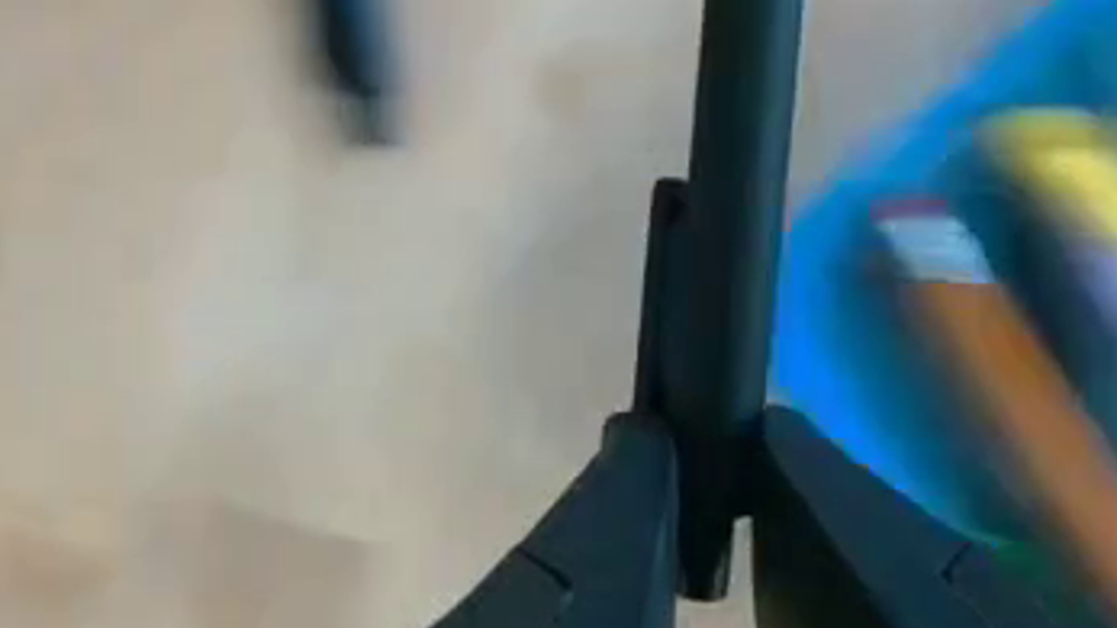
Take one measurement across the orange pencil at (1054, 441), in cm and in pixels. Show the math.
True size ≈ 2.0 cm
Opposite edges: (1006, 472), (1091, 418)
Size in pixels = √((1091 − 1006)² + (472 − 418)²) = 101 px
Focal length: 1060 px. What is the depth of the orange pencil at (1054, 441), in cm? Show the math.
Distance from the camera = focal length × true size / size in pixels = 1060 × 2.0 / 101 = 21.0 cm
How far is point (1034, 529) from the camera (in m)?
0.20
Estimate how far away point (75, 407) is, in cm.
17.0
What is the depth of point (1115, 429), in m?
0.20
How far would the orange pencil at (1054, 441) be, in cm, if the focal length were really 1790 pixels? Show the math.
Distance from the camera = focal length × true size / size in pixels = 1790 × 2.0 / 101 = 35.4 cm
